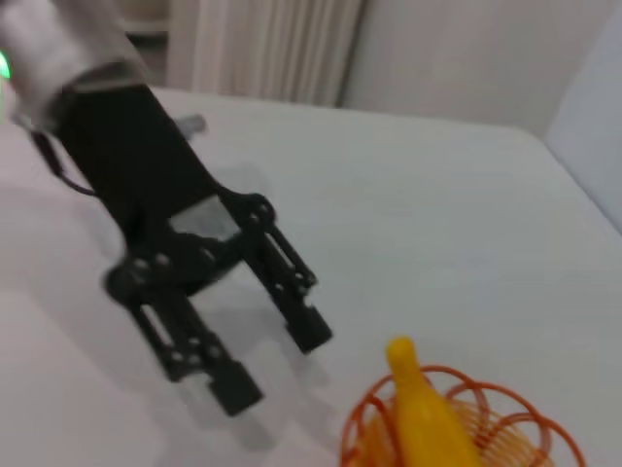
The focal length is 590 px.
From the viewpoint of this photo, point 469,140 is twenty-three inches away.
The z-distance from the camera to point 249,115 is twenty inches.
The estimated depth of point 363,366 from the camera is thirteen inches.
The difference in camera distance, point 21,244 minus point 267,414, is two inches.
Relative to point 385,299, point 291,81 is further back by thirty-nine inches.
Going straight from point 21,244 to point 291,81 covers forty-three inches.
